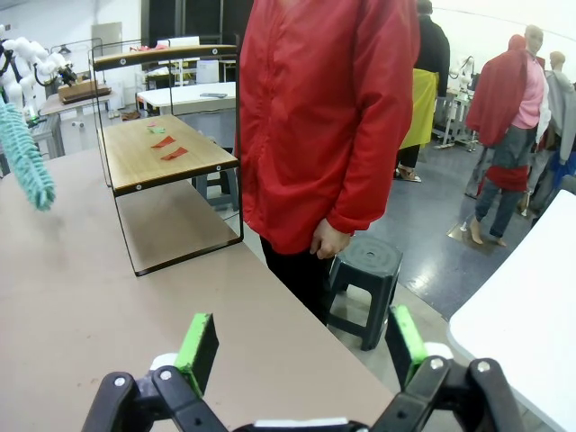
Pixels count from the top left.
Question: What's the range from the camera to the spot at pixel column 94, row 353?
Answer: ~14.2 inches.

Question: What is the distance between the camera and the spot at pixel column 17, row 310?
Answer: ~15.4 inches.

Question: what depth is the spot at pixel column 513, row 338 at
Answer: ~16.2 inches.

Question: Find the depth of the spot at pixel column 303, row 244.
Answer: ~29.1 inches.

